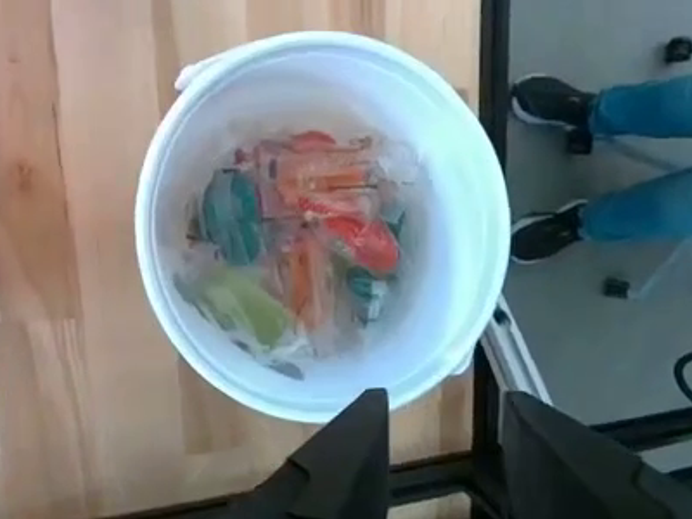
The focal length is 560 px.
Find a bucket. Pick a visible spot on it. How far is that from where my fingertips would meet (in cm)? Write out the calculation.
Where the fingertips would meet: pixel (449, 414), depth ≈ 11.0 cm
Bucket: pixel (294, 80), depth ≈ 22.1 cm
Ahead = object depth − fingertip depth = 22.1 − 11.0 = 11.1 cm
Right of the fingertips ≈ -5.1 cm
Down from the fingertips ≈ -11.2 cm
Total distance = √(ahead² + right² + down²) = √(11.1² + (-5.1)² + (-11.2)²) = 16.6 cm
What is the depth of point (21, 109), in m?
0.261
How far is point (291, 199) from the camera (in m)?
0.264
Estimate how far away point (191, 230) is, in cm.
26.1
